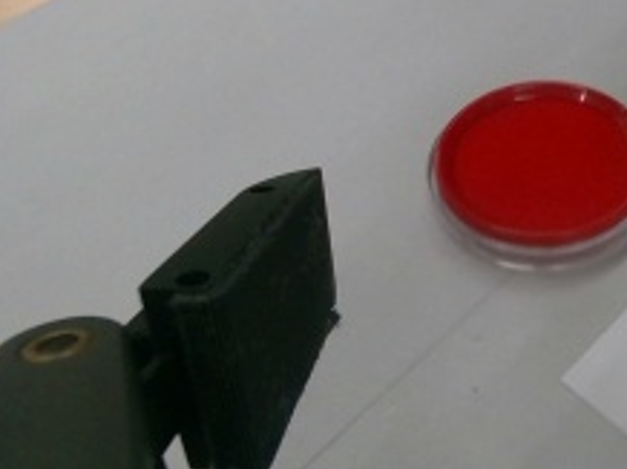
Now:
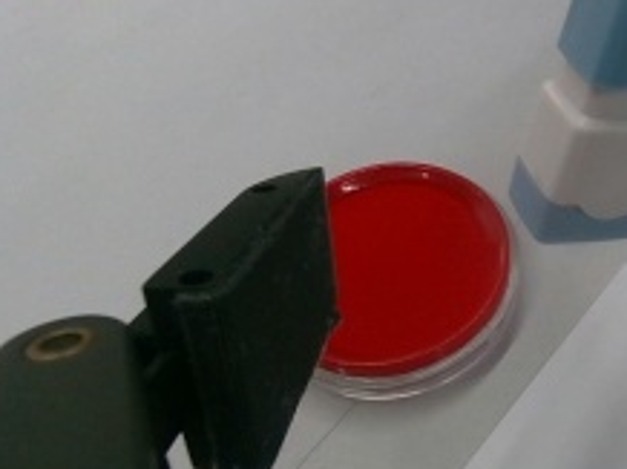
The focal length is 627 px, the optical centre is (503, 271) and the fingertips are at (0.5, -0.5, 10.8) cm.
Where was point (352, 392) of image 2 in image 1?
[506, 260]
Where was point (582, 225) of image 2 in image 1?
out of view
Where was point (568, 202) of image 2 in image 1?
out of view
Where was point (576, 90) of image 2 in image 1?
out of view
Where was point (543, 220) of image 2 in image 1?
out of view
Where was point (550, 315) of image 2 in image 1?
out of view
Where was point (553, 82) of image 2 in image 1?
out of view
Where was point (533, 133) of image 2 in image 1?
out of view
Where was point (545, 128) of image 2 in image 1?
out of view
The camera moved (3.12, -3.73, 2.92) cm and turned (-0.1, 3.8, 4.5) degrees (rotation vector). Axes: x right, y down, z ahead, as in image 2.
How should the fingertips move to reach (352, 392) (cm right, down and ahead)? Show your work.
Same point in image 1: (506, 260)
Lens distortion: small
With the camera's turn undone = (506, 260) rotated by (0.1, -3.8, -4.5) degrees = (463, 260)
Parallax in y = 260 - 392 = -132 px
Pixels from centre = 260 - 271 = -11 px
Depth = (focal length * move down - pixels from centre * move ahead) / parallax = (627 * (-3.73) - (-11) * 2.92) / (-132) = (-2338.71 - (-32.12)) / (-132) = -2306.59 / (-132) = 17.5 cm
Right of the camera = (x - centre x) * depth / focal length = (352 - 503) * 17.5 / 627 = -4.2 cm
Down from the camera = (y - centre y) * depth / focal length = (392 - 271) * 17.5 / 627 = 3.4 cm
Offset = (right, down, depth) - fingertips = (-4.2, 3.4, 17.5) - (0.5, -0.5, 10.8) = (-4.7, 3.9, 6.7) cm
Between the fingers? no
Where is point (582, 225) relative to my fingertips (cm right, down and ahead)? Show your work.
Same point in image 1: out of view, so can't triangulate
Depth by eye ≈ 10.8 cm
Right of the camera = (x - centre x) * depth / focal length = (582 - 503) * 10.8 / 627 = 1.4 cm
Down from the camera = (y - centre y) * depth / focal length = (225 - 271) * 10.8 / 627 = -0.8 cm
Offset = (right, down, depth) - fingertips = (1.4, -0.8, 10.8) - (0.5, -0.5, 10.8) = (0.9, -0.3, 0.0) cm
Between the fingers? yes
